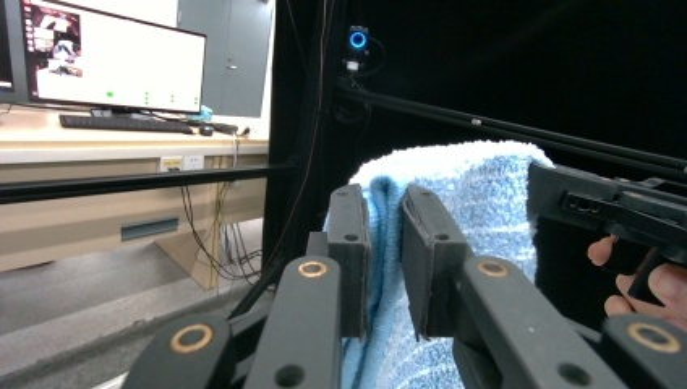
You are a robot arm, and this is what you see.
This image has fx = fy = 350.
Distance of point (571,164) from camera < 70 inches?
Yes

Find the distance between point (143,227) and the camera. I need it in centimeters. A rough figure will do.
~138 centimeters

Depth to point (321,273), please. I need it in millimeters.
~70 millimeters

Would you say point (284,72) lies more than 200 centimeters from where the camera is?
No

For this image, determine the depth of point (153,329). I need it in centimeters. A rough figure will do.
~140 centimeters

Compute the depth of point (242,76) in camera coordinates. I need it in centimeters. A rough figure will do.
~447 centimeters

